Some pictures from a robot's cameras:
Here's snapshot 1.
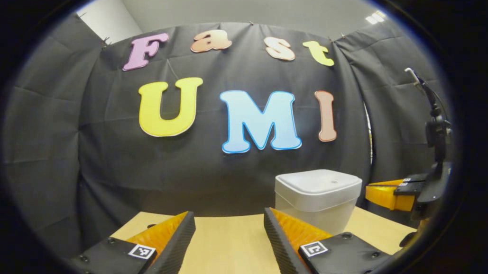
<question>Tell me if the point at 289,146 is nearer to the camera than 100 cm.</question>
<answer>Yep.</answer>
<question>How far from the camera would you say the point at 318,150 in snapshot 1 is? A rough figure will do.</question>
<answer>~54 cm.</answer>
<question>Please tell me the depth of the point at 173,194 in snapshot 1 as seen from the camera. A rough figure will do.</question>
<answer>~45 cm.</answer>
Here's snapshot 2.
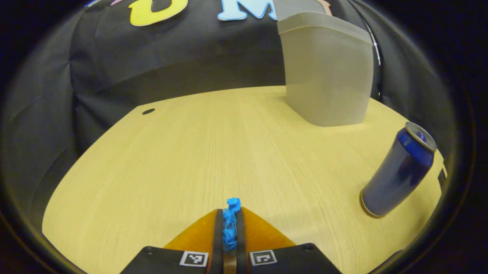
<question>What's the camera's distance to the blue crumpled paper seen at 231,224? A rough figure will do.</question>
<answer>~10 cm.</answer>
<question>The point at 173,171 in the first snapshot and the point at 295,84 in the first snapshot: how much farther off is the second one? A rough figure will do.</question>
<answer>~9 cm.</answer>
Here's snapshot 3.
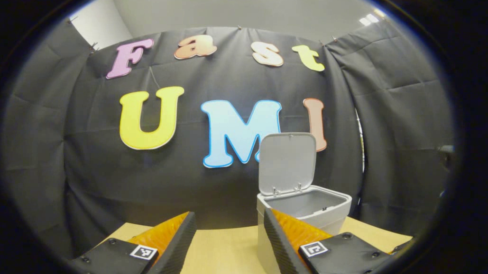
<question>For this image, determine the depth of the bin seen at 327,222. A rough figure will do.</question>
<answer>~25 cm.</answer>
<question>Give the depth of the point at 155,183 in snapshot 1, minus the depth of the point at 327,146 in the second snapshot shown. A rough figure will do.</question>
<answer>17 cm.</answer>
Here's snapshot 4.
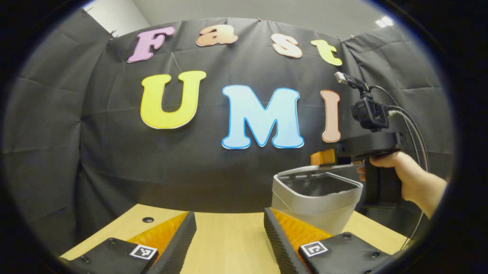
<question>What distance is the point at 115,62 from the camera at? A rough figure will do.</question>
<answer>~62 cm.</answer>
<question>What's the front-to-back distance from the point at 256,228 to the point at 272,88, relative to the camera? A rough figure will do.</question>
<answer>~21 cm.</answer>
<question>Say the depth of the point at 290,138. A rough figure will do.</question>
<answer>~75 cm.</answer>
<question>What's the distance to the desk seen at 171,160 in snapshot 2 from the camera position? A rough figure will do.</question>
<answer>~26 cm.</answer>
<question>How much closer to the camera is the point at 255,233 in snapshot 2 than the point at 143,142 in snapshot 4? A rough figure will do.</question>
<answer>55 cm.</answer>
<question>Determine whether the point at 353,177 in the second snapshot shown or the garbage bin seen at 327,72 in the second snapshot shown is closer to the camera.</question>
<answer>The point at 353,177 in the second snapshot shown.</answer>
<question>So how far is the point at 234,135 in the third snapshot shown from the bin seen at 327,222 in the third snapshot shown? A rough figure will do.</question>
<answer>~55 cm.</answer>
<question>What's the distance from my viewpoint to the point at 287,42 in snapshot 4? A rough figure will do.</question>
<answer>~82 cm.</answer>
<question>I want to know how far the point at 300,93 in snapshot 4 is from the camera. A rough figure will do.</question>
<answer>~79 cm.</answer>
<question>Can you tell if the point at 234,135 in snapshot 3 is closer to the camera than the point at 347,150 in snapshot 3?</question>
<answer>Yep.</answer>
